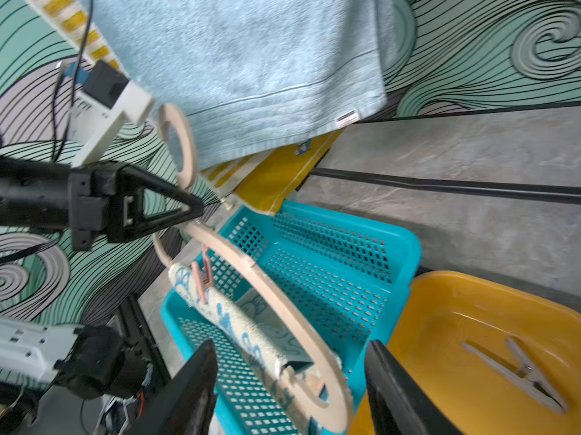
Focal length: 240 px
Prompt: how much up/down does the arm need to go, in the end effector's frame, to face the white clothespin seen at (528, 378) straight on
I need it in mm. Format: JSON Positive means up.
Response: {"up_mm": -144}

Prompt: Would the pink clothespin seen at (206, 283) remain out ahead of the end effector after it moves 400 mm forward? Format: JSON
Response: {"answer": false}

Prompt: Which side would I find the pink clothespin seen at (206, 283) on relative to my fingers, left or right? Format: JSON
Response: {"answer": "left"}

Prompt: How far ahead of the fingertips is the white clothespin seen at (528, 378), measured along the gripper's pointing direction? I need it in mm. Format: JSON
Response: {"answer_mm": 81}

Prompt: Looking at the image, does the yellow tray seen at (460, 307) sit to the right of the end effector? Format: JSON
Response: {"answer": true}

Prompt: In this wrist-cam shot, is the white clothespin seen at (528, 378) on the left or the right side of the fingers? Format: JSON
Response: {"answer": "right"}

Prompt: If the hand keeps moving straight where it points, how far until the fingertips are level with the yellow tray seen at (460, 307)? I need it in mm. Format: JSON
Response: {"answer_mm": 153}

